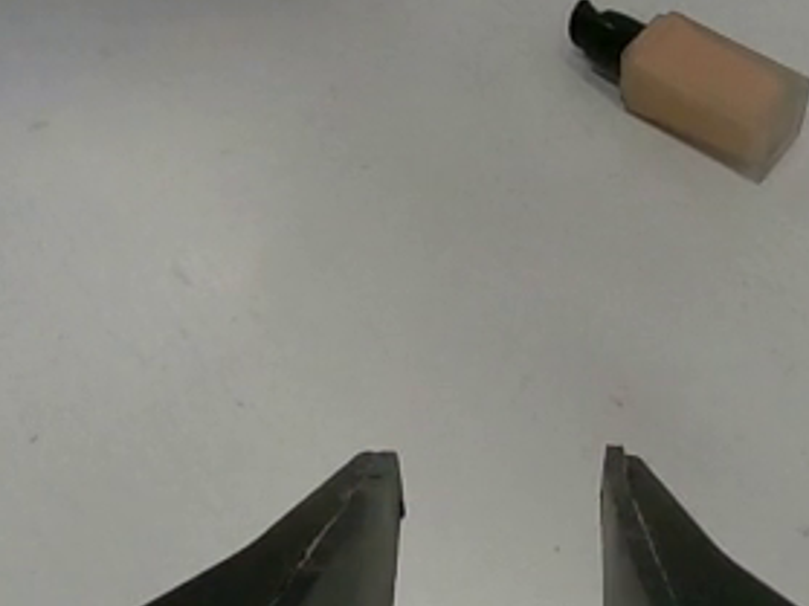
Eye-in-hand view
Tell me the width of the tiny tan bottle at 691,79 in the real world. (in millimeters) About 40 millimeters.
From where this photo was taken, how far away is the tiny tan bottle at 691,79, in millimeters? About 431 millimeters.
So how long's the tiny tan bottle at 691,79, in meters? About 0.100 meters.
